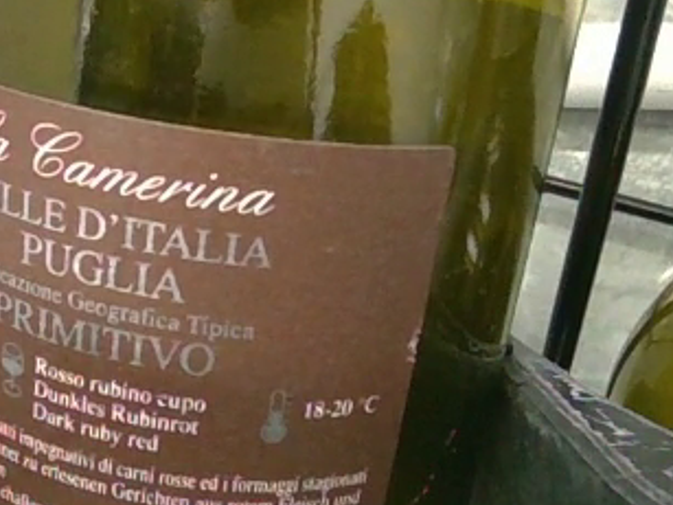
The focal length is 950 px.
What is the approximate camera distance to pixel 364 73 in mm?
88

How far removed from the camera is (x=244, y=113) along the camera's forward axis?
86mm

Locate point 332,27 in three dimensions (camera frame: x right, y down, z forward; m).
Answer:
(-0.001, -0.020, 0.086)

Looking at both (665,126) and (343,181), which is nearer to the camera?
(343,181)

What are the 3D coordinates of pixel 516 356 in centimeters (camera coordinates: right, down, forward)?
(2.3, 1.3, 12.4)

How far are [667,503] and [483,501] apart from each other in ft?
0.155

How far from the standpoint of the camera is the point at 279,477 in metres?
0.097

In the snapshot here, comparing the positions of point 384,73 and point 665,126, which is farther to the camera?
point 665,126

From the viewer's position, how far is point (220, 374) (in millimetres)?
92

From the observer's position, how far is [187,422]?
0.093m

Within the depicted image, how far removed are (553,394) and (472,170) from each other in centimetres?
3.0

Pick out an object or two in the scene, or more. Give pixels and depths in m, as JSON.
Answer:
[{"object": "wine bottle", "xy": [200, 20], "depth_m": 0.083}]

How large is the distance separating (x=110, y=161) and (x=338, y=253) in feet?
0.077

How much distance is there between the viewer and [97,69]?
0.084 m

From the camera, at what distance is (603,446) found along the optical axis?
96mm

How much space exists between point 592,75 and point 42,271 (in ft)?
0.776

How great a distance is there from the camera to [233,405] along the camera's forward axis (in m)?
0.093
